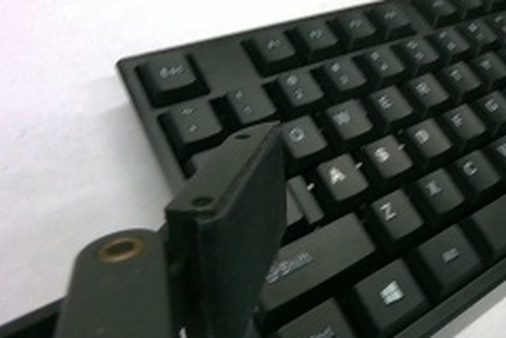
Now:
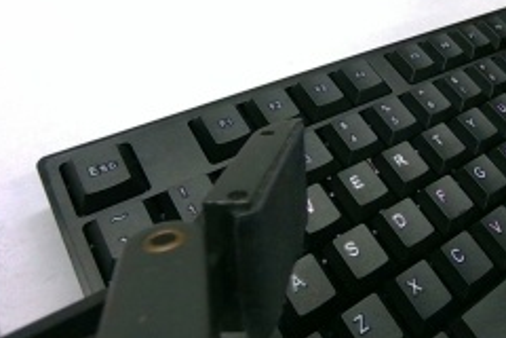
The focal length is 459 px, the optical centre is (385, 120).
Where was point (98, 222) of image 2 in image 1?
[170, 114]
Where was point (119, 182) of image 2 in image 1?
[186, 84]
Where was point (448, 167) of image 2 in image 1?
[464, 99]
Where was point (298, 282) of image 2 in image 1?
[336, 174]
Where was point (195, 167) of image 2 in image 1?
[248, 78]
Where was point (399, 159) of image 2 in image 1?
[423, 87]
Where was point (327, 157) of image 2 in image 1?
[362, 80]
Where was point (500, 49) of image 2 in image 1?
out of view
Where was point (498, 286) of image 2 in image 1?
[503, 196]
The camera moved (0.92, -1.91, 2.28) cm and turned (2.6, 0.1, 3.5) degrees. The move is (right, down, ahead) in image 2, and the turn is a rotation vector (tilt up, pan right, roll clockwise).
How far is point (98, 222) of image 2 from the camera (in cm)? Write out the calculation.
Same point in image 1: (170, 114)
Lens distortion: small
Corrected for the turn = (170, 114) rotated by (-2.6, -0.1, -3.5) degrees = (169, 148)
Parallax in y = 148 - 222 = -74 px
Pixels from centre = 148 - 120 = 28 px
Depth = (focal length × move down - pixels from centre × move ahead) / parallax = (459 × (-1.91) - 28 × 2.28) / (-74) = (-876.69 - 63.84) / (-74) = -940.53 / (-74) = 12.7 cm
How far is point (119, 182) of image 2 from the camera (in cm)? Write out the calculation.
Same point in image 1: (186, 84)
Lens distortion: small
Corrected for the turn = (186, 84) rotated by (-2.6, -0.1, -3.5) degrees = (184, 117)
Parallax in x = 184 - 119 = 65 px
Pixels from centre = 184 - 385 = -201 px
Depth = (focal length × move right - pixels from centre × move ahead) / parallax = (459 × 0.92 - (-201) × 2.28) / 65 = (422.28 - (-458.28)) / 65 = 880.56 / 65 = 13.5 cm
